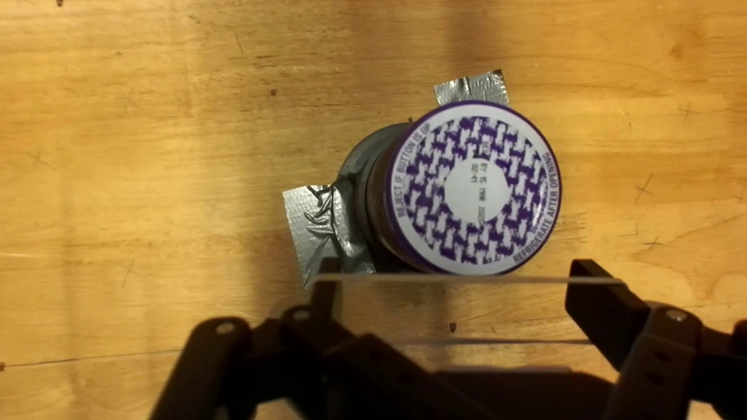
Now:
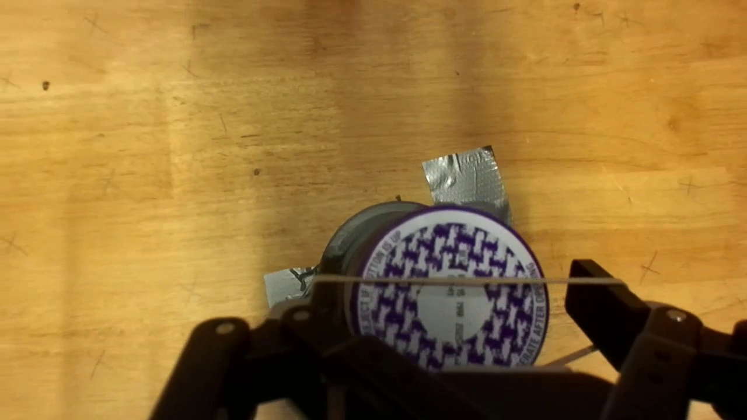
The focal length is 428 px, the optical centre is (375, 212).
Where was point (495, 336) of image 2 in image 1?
[513, 217]
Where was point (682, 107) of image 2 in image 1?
[687, 34]
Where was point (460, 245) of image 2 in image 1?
[483, 137]
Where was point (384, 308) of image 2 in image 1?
[415, 192]
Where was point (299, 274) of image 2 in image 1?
[316, 191]
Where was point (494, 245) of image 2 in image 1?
[514, 136]
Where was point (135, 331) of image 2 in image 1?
[163, 243]
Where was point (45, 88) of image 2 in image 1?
[59, 5]
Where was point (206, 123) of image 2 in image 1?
[222, 42]
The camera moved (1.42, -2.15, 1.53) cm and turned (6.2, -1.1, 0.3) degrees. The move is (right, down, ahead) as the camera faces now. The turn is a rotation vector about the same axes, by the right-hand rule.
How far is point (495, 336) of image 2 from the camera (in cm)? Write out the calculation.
Same point in image 1: (513, 217)
Lens distortion: small
Corrected for the turn = (513, 217) rotated by (-6.2, 1.1, -0.3) degrees = (523, 263)
Parallax in y = 263 - 336 = -73 px
Pixels from centre = 263 - 212 = 51 px
Depth = (focal length * move down - pixels from centre * move ahead) / parallax = (428 * (-2.15) - 51 * 1.53) / (-73) = (-920.2 - 78.03) / (-73) = -998.23 / (-73) = 13.7 cm
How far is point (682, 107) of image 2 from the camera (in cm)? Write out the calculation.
Same point in image 1: (687, 34)
Lens distortion: small
Corrected for the turn = (687, 34) rotated by (-6.2, 1.1, -0.3) degrees = (687, 83)
Parallax in y = 83 - 107 = -24 px
Pixels from centre = 83 - 212 = -129 px
Depth = (focal length * move down - pixels from centre * move ahead) / parallax = (428 * (-2.15) - (-129) * 1.53) / (-24) = (-920.2 - (-197.37)) / (-24) = -722.83 / (-24) = 30.1 cm
